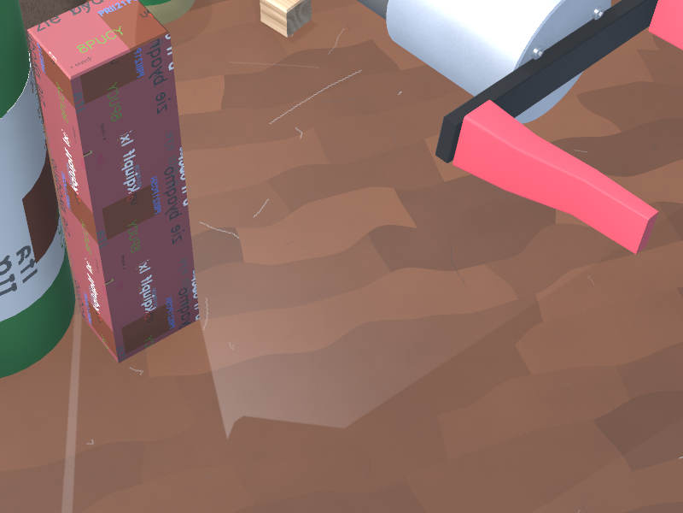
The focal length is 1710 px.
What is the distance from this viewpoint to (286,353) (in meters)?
0.80

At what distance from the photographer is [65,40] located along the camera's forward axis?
66.3 centimetres

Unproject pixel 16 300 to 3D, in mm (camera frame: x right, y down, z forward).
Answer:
(-143, 19, 754)

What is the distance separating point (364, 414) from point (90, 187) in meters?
0.17

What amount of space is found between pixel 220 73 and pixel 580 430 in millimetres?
286

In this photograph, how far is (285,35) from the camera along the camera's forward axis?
0.93 meters

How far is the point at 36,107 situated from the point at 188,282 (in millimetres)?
118

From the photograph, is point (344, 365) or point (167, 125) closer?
point (167, 125)

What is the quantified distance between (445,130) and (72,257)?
28.1 cm

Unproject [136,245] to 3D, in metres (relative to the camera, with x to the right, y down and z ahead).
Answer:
(-0.089, -0.005, 0.742)

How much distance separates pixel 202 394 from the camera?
2.564ft

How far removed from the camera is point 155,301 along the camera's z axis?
77.7cm

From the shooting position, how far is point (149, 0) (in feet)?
3.03

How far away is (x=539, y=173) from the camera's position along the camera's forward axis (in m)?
0.53

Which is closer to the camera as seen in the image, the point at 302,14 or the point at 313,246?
the point at 313,246

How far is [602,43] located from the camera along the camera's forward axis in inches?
23.09

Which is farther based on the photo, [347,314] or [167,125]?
[347,314]
